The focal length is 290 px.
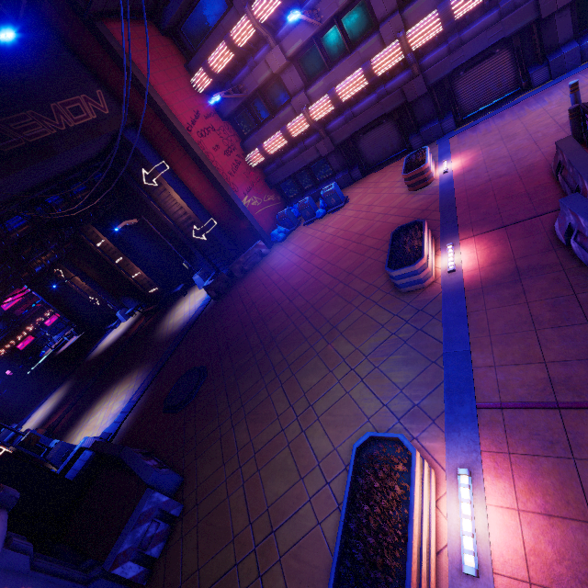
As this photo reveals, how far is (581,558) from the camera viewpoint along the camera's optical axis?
3.24 metres

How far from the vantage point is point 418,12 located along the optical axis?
39.2ft

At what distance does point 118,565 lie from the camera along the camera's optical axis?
6.05 meters

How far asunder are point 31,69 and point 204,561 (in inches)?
719

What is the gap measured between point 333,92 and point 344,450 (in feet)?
50.6

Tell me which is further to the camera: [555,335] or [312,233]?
[312,233]

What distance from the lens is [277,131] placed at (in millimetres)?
16969

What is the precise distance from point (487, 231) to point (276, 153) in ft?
45.5

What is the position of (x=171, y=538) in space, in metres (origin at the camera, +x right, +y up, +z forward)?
(-2.78, -5.55, 6.66)

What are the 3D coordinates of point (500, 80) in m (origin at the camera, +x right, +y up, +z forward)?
(9.11, 9.43, 12.98)

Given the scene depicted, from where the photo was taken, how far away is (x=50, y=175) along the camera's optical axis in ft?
43.8

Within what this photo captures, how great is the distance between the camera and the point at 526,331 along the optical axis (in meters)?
5.36

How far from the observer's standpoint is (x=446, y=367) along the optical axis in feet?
18.8

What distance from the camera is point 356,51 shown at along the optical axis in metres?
13.4

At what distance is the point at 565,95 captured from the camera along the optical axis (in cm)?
1056

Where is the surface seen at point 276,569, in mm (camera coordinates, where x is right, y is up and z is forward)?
(-302, -4636, 4953)

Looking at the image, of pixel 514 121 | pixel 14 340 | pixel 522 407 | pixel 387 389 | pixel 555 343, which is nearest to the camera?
pixel 522 407

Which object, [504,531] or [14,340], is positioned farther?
[14,340]

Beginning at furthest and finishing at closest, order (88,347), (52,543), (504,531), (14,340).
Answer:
1. (14,340)
2. (88,347)
3. (52,543)
4. (504,531)

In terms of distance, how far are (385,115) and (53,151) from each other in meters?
15.1

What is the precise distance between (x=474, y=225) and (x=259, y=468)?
8.49 meters

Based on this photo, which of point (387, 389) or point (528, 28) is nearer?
point (387, 389)

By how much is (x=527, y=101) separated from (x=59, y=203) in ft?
71.9
